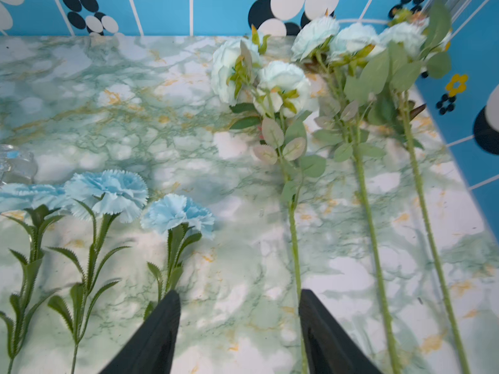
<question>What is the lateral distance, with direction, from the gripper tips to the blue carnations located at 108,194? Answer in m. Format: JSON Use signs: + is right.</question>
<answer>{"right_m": -0.124}</answer>
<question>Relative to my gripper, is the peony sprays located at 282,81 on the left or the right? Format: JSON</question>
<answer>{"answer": "right"}</answer>
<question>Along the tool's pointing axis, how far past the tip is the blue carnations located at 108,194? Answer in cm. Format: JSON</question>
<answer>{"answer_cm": 11.4}</answer>
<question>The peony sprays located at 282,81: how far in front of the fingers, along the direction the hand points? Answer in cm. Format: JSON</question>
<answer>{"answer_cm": 23.3}</answer>
